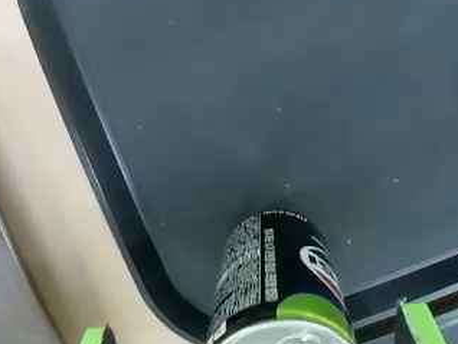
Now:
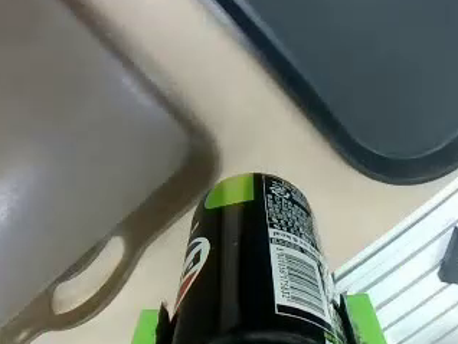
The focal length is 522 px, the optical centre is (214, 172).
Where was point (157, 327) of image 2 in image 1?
on the gripper
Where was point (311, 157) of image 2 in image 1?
out of view
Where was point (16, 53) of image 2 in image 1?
out of view
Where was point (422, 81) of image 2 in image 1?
out of view
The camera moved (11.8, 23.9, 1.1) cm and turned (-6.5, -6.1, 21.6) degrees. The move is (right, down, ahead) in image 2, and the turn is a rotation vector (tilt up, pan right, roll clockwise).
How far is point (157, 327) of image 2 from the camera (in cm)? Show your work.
Match in image 1: it moves with the camera, so can't triangulate
Depth by eye ~ 13.2 cm
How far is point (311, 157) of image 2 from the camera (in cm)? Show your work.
Match in image 1: out of view, so can't triangulate
Depth by eye ~ 33.2 cm
